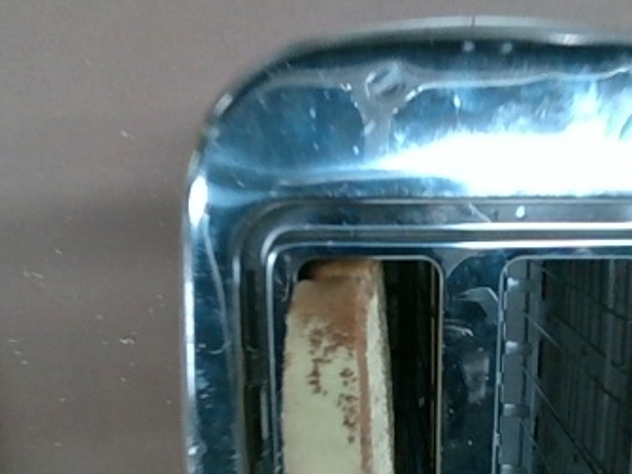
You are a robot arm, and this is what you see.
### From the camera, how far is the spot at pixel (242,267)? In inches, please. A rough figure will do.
Close to 7 inches.

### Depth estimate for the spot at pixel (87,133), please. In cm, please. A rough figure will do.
37 centimetres or so.

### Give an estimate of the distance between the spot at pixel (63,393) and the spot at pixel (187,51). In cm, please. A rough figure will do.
Roughly 19 centimetres in a straight line.

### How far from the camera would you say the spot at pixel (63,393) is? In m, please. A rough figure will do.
0.39 metres, roughly.

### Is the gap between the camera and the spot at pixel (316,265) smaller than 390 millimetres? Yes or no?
yes

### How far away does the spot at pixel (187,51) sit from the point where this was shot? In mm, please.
Close to 358 millimetres.

